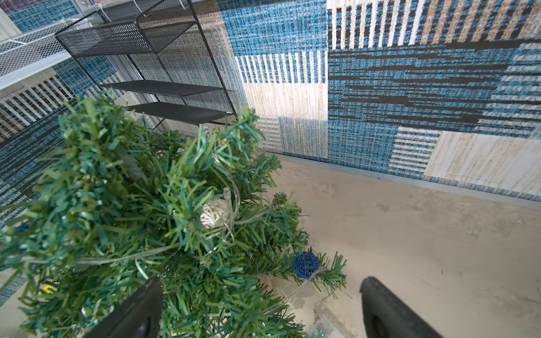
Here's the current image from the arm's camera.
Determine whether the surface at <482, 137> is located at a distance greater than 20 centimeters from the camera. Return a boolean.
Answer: True
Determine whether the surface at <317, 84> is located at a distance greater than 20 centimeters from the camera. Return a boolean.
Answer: True
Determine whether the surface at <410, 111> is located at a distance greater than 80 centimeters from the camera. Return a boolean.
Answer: False
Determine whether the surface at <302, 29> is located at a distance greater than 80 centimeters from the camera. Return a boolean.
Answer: False
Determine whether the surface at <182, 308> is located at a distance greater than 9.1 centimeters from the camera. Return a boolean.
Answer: True
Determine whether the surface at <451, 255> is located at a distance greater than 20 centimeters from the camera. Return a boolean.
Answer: True
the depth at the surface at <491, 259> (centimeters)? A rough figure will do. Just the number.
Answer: 35
